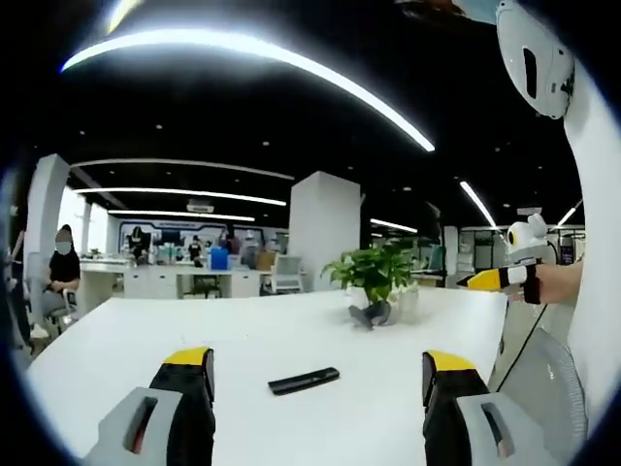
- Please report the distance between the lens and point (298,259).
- 2871 mm
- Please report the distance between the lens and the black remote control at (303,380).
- 350 mm
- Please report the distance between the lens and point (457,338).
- 516 mm
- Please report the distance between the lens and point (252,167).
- 3207 mm
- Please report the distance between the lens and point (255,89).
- 1457 mm
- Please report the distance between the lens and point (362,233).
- 3817 mm
